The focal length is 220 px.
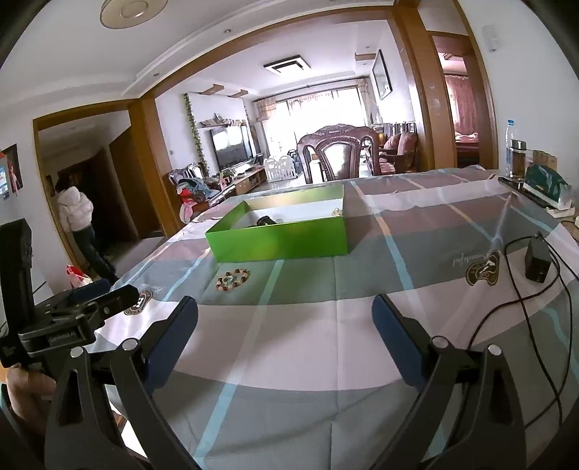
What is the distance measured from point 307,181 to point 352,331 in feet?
3.477

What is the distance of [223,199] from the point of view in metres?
3.627

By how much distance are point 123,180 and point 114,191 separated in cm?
37.1

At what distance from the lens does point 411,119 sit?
2.366m

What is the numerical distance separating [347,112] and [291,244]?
19.724ft

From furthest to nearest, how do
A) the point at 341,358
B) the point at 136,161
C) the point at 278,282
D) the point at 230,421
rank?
the point at 136,161 → the point at 278,282 → the point at 341,358 → the point at 230,421

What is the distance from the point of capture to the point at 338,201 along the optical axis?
0.535m

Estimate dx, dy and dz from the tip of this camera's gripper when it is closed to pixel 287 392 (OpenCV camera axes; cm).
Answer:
(0.0, 11.9, 5.1)

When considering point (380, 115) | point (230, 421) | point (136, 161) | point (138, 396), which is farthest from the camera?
point (380, 115)

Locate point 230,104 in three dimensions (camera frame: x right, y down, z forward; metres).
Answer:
(-1.384, -3.242, 4.710)

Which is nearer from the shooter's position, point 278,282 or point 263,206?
point 278,282

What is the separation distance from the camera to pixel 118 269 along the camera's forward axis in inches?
104.22

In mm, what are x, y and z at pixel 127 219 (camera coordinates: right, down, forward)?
(-3086, -313, 3543)

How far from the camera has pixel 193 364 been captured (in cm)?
22.7

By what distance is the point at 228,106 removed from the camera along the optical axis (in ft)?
15.236

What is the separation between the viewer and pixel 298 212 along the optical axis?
0.569 m

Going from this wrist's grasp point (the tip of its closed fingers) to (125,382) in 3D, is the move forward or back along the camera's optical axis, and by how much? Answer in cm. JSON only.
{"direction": "back", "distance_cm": 8.5}

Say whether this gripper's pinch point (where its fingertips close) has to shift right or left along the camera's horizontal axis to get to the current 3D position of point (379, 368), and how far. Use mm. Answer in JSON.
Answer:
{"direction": "right", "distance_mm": 91}

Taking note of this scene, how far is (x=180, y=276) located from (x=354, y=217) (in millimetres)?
418

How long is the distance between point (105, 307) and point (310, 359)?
20.4cm

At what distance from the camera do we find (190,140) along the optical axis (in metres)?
3.610

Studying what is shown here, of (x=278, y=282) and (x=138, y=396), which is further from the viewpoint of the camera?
(x=278, y=282)

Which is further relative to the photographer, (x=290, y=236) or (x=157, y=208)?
(x=157, y=208)

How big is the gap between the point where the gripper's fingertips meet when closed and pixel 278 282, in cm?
23.0

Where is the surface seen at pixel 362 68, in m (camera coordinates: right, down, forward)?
(1.773, -3.917, 3.909)

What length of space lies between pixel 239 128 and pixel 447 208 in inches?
218.30

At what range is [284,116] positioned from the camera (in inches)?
218.25
